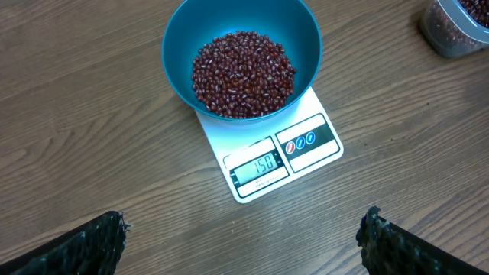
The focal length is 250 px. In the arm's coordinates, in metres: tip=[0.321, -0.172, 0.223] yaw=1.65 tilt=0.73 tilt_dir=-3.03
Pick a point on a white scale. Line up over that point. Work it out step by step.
White scale: at (270, 150)
Going straight down, the gripper lands at: (248, 213)
Error right in the picture ≈ 0.027 m
Error up in the picture ≈ 0.077 m
Picture right, in the arm's axes = (cos(yaw), sin(yaw)) = (cos(1.65), sin(1.65)) = (-0.079, 0.997)
Picture up, in the arm's axes = (-sin(yaw), cos(yaw)) = (-0.997, -0.079)
Move = error right · picture right + error up · picture up = 0.027 · (-0.079, 0.997) + 0.077 · (-0.997, -0.079) = (-0.079, 0.021) m
New position = tip + move = (0.321, -0.172) + (-0.079, 0.021) = (0.242, -0.151) m
Distance to move = √((-0.079)² + 0.021²) = 0.082 m
Lined up already (within 0.02 m)? 0.082 ≥ 0.02, so no
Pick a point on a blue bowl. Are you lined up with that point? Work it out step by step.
Blue bowl: at (204, 19)
Going straight down, the gripper lands at: (248, 213)
Error right in the picture ≈ -0.056 m
Error up in the picture ≈ 0.228 m
Picture right, in the arm's axes = (cos(yaw), sin(yaw)) = (cos(1.65), sin(1.65)) = (-0.079, 0.997)
Picture up, in the arm's axes = (-sin(yaw), cos(yaw)) = (-0.997, -0.079)
Move = error right · picture right + error up · picture up = -0.056 · (-0.079, 0.997) + 0.228 · (-0.997, -0.079) = (-0.223, -0.074) m
New position = tip + move = (0.321, -0.172) + (-0.223, -0.074) = (0.098, -0.246) m
Distance to move = √((-0.223)² + (-0.074)²) = 0.235 m
Lined up (within 0.02 m)? 0.235 ≥ 0.02, so no
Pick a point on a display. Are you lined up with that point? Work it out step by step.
Display: at (262, 165)
Going straight down, the gripper lands at: (248, 213)
Error right in the picture ≈ 0.017 m
Error up in the picture ≈ 0.059 m
Picture right, in the arm's axes = (cos(yaw), sin(yaw)) = (cos(1.65), sin(1.65)) = (-0.079, 0.997)
Picture up, in the arm's axes = (-sin(yaw), cos(yaw)) = (-0.997, -0.079)
Move = error right · picture right + error up · picture up = 0.017 · (-0.079, 0.997) + 0.059 · (-0.997, -0.079) = (-0.060, 0.012) m
New position = tip + move = (0.321, -0.172) + (-0.060, 0.012) = (0.261, -0.160) m
Distance to move = √((-0.060)² + 0.012²) = 0.061 m
Lined up (within 0.02 m)? 0.061 ≥ 0.02, so no
